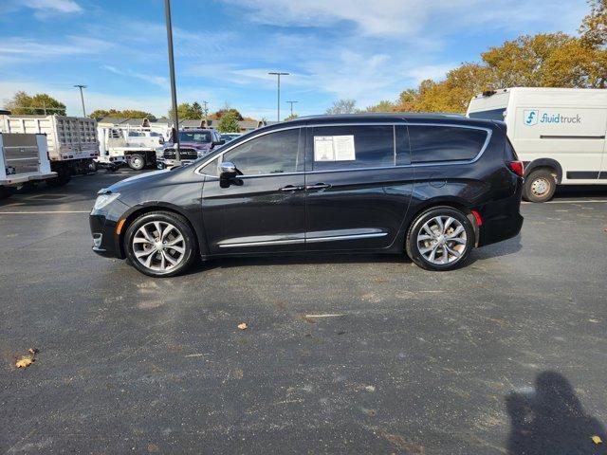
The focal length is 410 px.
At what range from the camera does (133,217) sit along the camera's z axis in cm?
468

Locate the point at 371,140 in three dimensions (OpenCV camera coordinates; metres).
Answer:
(0.78, -0.99, 4.71)

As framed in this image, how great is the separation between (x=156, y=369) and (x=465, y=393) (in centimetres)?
210

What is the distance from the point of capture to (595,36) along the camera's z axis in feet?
61.8

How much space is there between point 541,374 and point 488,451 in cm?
94

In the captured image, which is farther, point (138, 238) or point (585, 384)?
point (138, 238)

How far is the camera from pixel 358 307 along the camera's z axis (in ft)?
12.8

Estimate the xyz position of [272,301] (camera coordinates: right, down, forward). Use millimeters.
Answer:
(-303, 733, 4043)

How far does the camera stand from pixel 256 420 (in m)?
2.40

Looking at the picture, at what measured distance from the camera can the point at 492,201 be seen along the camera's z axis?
191 inches

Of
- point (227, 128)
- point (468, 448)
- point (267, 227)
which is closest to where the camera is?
point (468, 448)

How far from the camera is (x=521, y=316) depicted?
370 cm

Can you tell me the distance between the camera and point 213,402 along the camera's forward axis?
2.55 metres

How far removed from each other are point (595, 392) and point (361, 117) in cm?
346

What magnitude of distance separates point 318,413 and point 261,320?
4.28 ft

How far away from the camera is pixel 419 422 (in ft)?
7.78

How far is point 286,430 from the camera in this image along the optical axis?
2316mm

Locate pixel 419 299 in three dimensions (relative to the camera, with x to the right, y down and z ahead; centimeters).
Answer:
(116, 71, 409)

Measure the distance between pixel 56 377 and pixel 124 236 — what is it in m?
2.11

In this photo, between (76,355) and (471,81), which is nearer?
(76,355)

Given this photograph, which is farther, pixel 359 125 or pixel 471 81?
pixel 471 81

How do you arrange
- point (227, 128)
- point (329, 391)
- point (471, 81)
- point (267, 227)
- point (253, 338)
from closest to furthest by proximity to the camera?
point (329, 391)
point (253, 338)
point (267, 227)
point (471, 81)
point (227, 128)

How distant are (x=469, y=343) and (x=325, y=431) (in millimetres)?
1511
